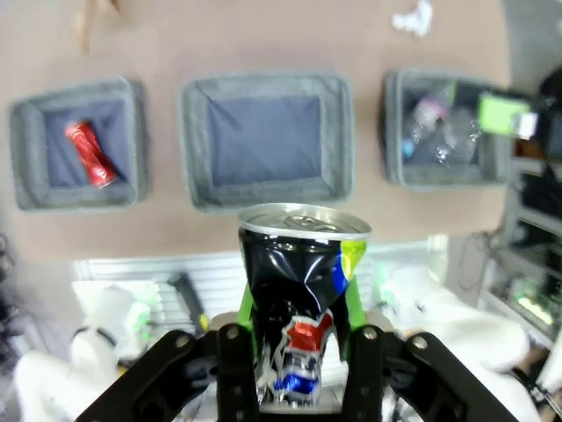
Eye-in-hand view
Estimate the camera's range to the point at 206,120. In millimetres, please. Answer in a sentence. The range from the camera to the point at 206,120 is 546 mm.
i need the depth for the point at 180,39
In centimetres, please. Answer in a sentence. In this image, the depth of the point at 180,39 is roughly 50.3 cm.
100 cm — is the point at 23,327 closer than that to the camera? No.
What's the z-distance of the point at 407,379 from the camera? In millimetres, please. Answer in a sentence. In this image, the depth of the point at 407,379 is roughly 98 mm.
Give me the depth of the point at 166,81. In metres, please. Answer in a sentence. The point at 166,81 is at a depth of 0.522 m.
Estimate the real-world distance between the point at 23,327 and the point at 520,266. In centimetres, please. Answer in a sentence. The Euclidean distance from the point at 23,327 to the point at 520,266 measures 320.1 cm.
